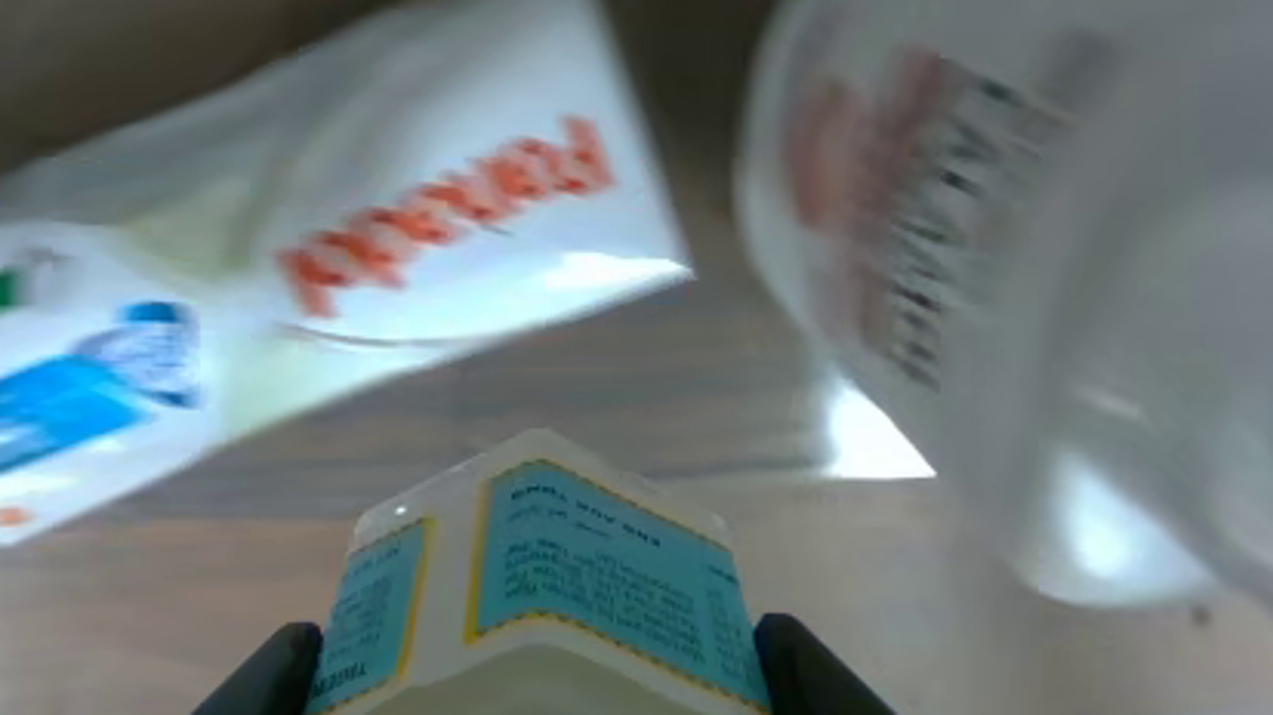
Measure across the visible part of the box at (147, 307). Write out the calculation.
Physical span ≈ 5.2 cm
Edges: (83, 145), (206, 454)
Apparent span = √((206 − 83)² + (454 − 145)²) = 333 px
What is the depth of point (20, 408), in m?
0.145
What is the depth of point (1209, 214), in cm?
9.1
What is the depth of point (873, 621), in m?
0.233
